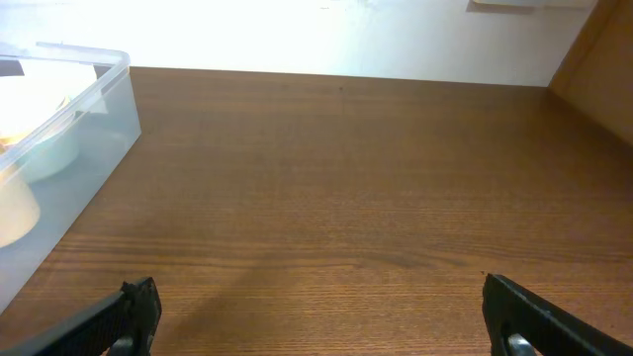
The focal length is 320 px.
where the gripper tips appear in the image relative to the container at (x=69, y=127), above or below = below
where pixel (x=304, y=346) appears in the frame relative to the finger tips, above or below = below
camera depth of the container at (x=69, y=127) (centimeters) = 27
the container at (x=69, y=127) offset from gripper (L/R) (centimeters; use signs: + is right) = -21
